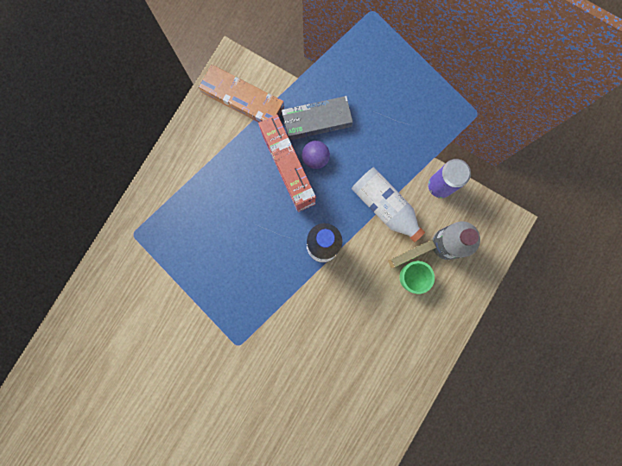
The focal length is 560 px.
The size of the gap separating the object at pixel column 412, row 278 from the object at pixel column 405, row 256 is 0.2 in.
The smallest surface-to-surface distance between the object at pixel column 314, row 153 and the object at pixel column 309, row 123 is 0.8 in.
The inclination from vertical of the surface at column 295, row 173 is 90 deg.
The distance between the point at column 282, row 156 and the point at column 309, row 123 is 4.5 in.
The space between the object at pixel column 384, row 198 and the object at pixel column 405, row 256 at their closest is 0.4 in.
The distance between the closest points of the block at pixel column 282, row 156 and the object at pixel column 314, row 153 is 0.5 in.
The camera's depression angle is 84 deg.
